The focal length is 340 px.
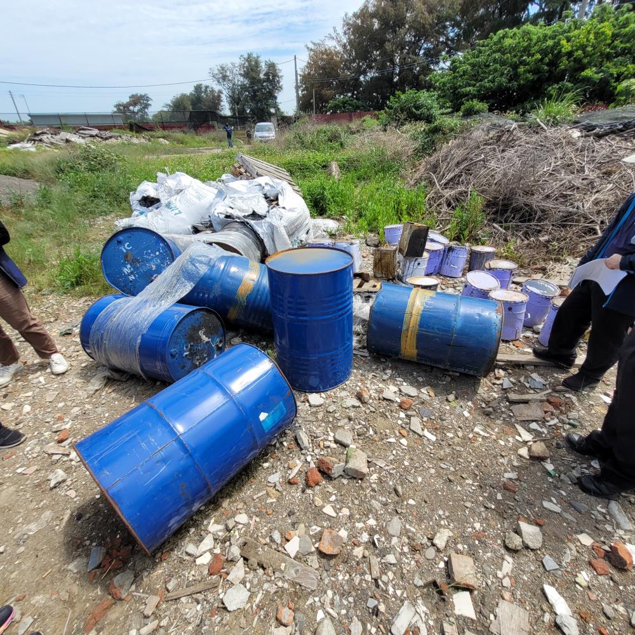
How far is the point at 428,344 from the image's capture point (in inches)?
107

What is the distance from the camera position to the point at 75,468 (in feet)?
7.20

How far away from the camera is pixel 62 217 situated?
6332 mm

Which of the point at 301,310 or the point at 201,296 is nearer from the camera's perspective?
the point at 301,310

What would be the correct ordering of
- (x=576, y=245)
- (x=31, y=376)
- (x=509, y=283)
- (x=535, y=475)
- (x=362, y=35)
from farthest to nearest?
(x=362, y=35) > (x=576, y=245) > (x=509, y=283) > (x=31, y=376) > (x=535, y=475)

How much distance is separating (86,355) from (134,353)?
3.51 ft

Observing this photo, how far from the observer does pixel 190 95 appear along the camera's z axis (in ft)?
151

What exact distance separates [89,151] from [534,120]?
11.0 m

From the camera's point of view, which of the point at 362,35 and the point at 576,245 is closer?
the point at 576,245

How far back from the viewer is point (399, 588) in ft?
5.19

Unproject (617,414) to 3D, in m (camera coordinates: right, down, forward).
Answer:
(1.63, 0.53, 1.83)

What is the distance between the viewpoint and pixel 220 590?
1.59m

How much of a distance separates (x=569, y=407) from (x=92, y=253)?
5.74m

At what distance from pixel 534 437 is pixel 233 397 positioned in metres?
2.06

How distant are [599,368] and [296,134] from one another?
1623 centimetres

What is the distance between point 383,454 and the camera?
222 cm

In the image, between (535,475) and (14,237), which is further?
(14,237)

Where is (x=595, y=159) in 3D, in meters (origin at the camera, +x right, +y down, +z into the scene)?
(4.66, -2.64, 5.66)

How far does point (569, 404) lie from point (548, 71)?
39.9 feet

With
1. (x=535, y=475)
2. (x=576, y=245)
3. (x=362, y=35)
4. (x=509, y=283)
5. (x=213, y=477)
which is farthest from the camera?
(x=362, y=35)

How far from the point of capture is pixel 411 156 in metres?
9.07

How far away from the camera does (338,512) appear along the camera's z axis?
6.22 feet

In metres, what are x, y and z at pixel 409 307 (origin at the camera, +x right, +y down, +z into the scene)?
(0.75, -0.08, 2.73)
